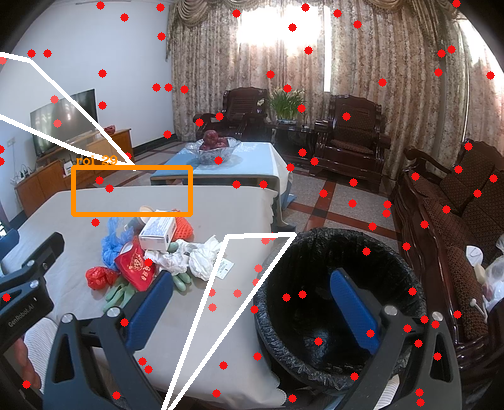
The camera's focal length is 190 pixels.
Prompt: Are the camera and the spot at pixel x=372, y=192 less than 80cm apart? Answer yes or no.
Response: No

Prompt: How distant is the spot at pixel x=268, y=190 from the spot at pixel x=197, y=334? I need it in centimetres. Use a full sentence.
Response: The spot at pixel x=197, y=334 and the spot at pixel x=268, y=190 are 52.4cm apart.

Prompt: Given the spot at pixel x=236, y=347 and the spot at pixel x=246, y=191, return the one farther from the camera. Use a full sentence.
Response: Of the spot at pixel x=236, y=347 and the spot at pixel x=246, y=191, the one sitting further away is the spot at pixel x=246, y=191.

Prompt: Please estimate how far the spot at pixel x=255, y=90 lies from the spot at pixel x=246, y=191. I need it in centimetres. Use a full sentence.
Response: Between the spot at pixel x=255, y=90 and the spot at pixel x=246, y=191, the distance is 255.5cm.

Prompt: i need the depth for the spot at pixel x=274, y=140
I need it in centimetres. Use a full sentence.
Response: Looking through the camera, the spot at pixel x=274, y=140 is about 252.8cm away.

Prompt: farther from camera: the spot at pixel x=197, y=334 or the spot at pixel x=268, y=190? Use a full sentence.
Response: Of the spot at pixel x=197, y=334 and the spot at pixel x=268, y=190, the more remote from the camera is the spot at pixel x=268, y=190.

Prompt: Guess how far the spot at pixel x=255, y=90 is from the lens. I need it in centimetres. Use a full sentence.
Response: Measured from the camera, the spot at pixel x=255, y=90 is 246.8cm away.

